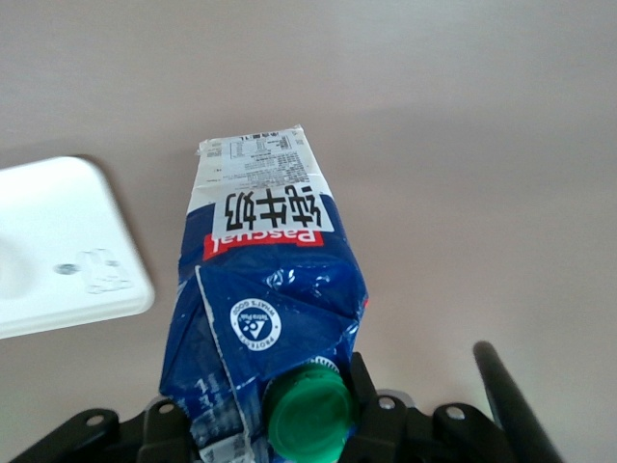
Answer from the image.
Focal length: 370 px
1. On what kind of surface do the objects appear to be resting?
The objects appear to be on a plain, smooth, light greyish-beige surface.
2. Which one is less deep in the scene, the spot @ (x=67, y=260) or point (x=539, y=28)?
point (x=539, y=28)
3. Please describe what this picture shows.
A blue and white Pascual milk carton with a green cap lies at a black gripper, beside a partly visible white object with rounded corners, against a plain pale surface.
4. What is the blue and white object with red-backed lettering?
A Pascual milk carton
